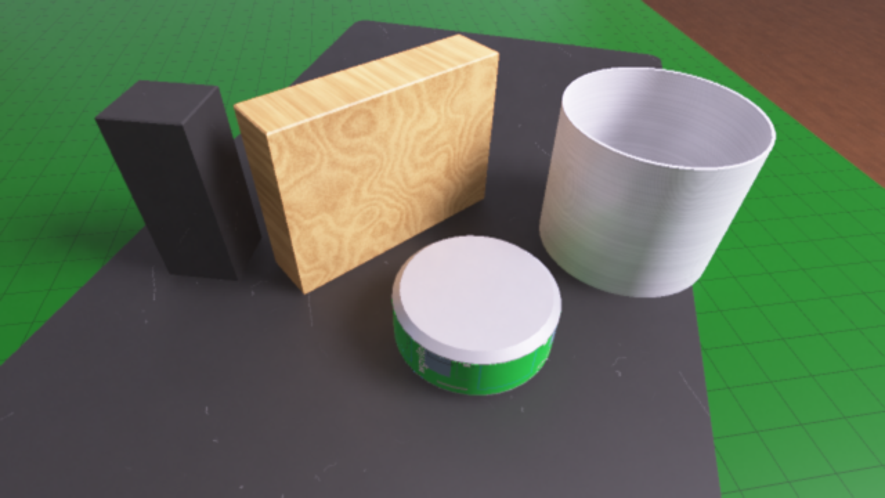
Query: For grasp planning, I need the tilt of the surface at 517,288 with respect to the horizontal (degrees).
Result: 0°
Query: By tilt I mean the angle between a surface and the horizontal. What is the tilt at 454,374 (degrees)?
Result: 90°
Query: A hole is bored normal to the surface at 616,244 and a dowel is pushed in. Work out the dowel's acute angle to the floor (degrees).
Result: 1°
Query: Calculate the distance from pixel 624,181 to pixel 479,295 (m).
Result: 0.091 m
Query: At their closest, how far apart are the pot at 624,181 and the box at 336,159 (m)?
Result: 0.041 m
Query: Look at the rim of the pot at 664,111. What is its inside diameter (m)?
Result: 0.107 m
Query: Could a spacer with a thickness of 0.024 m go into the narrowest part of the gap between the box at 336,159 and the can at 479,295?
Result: Yes
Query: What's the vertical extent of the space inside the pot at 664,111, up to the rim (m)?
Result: 0.089 m
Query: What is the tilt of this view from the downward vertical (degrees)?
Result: 47°
